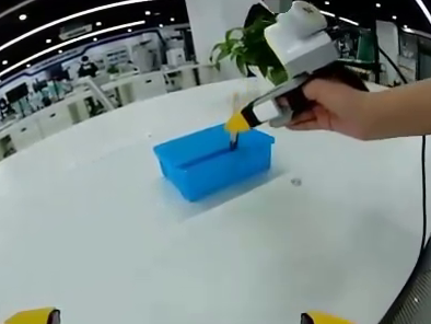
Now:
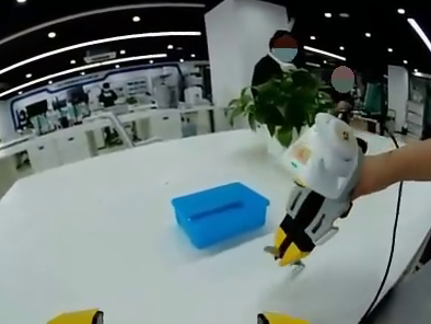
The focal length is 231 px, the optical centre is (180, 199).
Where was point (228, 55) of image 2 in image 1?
[208, 13]
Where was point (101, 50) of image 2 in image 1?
[76, 25]
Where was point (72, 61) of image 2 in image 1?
[48, 41]
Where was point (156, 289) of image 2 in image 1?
[142, 259]
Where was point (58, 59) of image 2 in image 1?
[33, 41]
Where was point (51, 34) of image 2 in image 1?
[22, 16]
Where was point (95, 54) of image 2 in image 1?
[70, 29]
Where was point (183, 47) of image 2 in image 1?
[161, 12]
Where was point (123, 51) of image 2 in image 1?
[99, 23]
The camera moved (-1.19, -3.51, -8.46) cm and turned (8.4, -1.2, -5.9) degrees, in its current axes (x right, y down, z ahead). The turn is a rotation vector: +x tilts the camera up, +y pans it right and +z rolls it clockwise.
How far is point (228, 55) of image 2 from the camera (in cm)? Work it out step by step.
Match in image 1: (208, 13)
Lens distortion: too large to triangulate
Estimated depth ≈ 274.5 cm
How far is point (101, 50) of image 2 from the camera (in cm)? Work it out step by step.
Match in image 1: (76, 25)
Lens distortion: too large to triangulate
Estimated depth ≈ 409.8 cm
